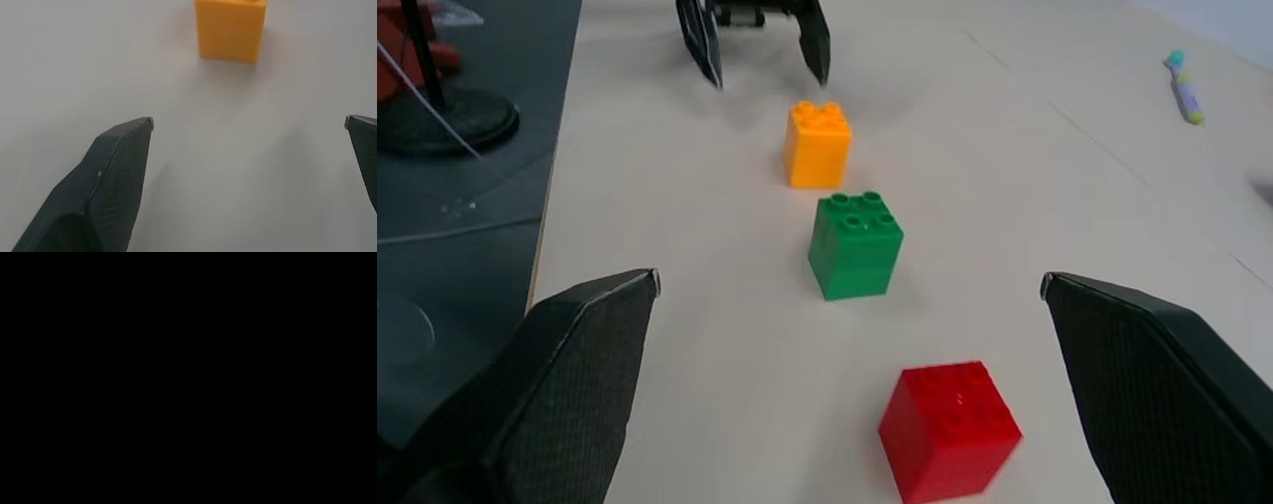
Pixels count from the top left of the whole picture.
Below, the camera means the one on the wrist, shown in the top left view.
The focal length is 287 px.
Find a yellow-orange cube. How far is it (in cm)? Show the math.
Location: (233, 8)
Edge pixels: (195, 1), (264, 11)
Apparent size = √((264 - 195)² + (11 - 1)²) = 70 px
Actual size ≈ 3.1 cm
Distance = focal length · actual size / apparent size = 287 · 3.1 / 70 = 12.7 cm
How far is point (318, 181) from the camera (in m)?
0.11
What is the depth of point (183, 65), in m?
0.15
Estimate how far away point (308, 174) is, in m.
0.11
